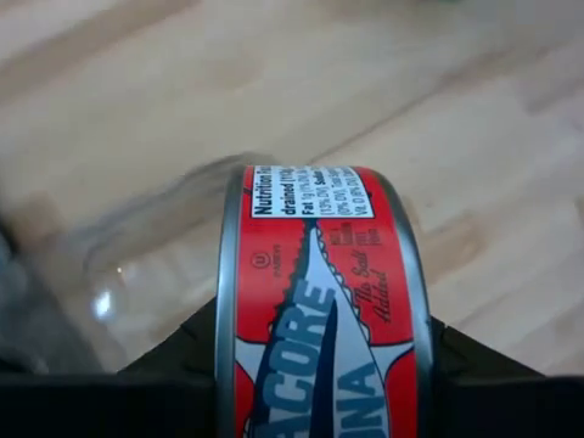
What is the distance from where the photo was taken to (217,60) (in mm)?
291

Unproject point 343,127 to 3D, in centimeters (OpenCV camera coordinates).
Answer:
(4.0, -7.3, 31.7)

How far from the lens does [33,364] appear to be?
0.225 metres

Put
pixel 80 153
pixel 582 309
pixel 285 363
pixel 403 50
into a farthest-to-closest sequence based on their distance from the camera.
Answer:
1. pixel 582 309
2. pixel 403 50
3. pixel 80 153
4. pixel 285 363

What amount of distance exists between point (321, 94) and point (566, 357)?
13.22 inches

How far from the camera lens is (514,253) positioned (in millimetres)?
362

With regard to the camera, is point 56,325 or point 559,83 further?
point 559,83

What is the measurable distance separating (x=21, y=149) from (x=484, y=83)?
1.204 feet

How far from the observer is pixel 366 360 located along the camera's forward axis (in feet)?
0.206

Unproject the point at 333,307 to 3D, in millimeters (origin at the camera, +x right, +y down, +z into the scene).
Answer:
(7, 14, 64)

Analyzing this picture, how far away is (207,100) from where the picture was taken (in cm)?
29.2

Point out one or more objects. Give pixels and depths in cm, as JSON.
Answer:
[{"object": "tuna can", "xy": [323, 303], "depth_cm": 6.4}]

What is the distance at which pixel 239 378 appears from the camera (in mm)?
60

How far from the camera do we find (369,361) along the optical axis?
0.063 m

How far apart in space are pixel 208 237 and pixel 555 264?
1.030 feet

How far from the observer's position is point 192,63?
28.7 centimetres

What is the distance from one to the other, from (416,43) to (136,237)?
0.270 meters

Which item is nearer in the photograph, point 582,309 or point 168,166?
point 168,166
